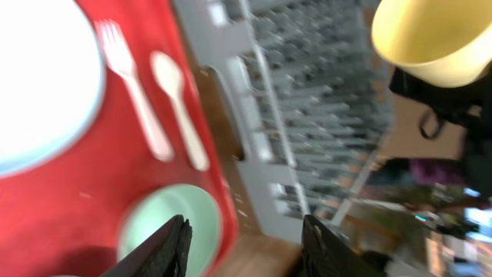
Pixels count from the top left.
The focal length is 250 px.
The plate @ (51, 65) lies at roughly 223 millimeters from the camera.
The textured red tray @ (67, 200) lies at roughly 236 millimeters from the camera.
In the wrist camera view, aligning the jaws with the plate @ (51, 65) takes a move of 176 millimeters left and 34 millimeters up.
To be in line with the textured red tray, the fingertips should slide 171 millimeters left.
